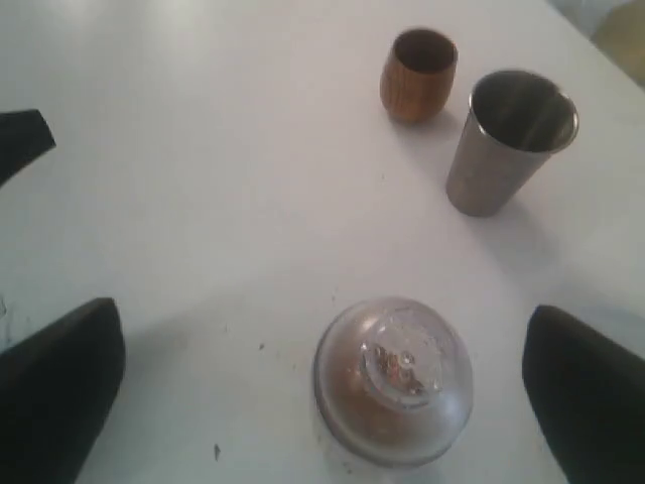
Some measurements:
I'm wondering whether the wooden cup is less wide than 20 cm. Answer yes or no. yes
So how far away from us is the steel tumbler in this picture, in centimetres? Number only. 44.2
